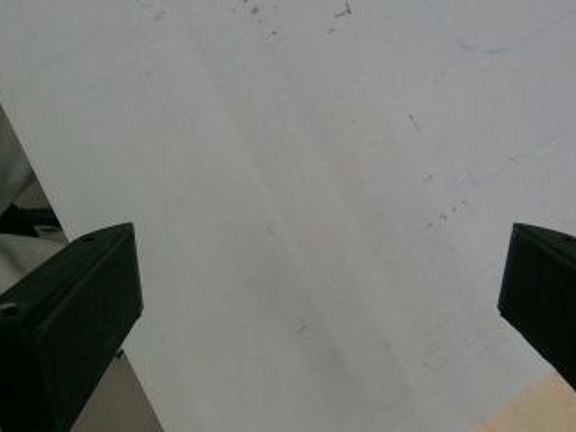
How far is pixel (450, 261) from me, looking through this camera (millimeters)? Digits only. 255
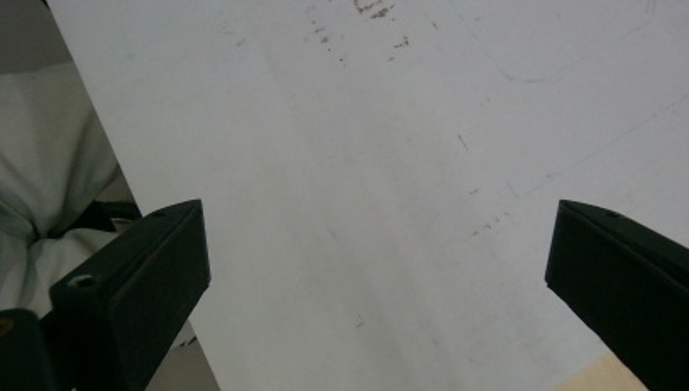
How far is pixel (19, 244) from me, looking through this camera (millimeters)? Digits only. 369
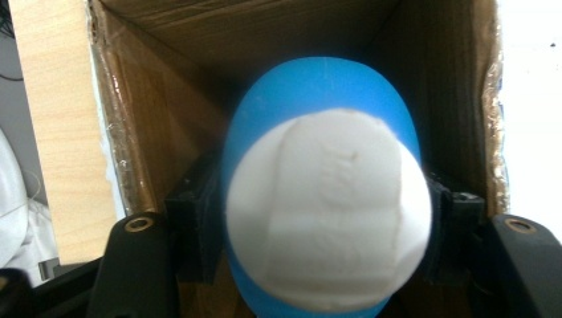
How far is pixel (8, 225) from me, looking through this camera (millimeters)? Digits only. 944
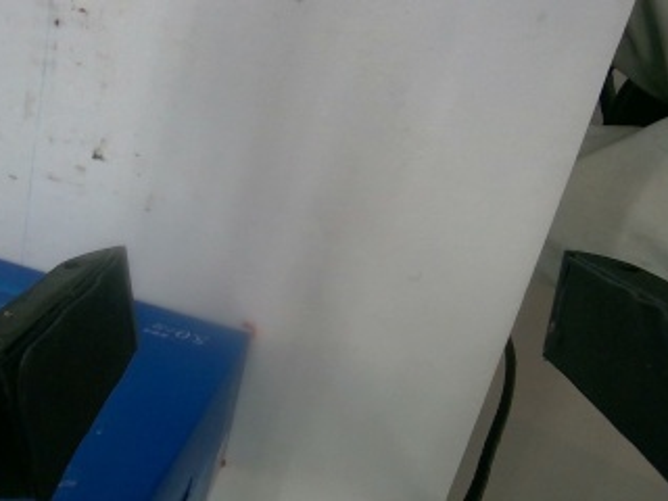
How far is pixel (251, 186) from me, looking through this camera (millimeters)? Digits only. 252
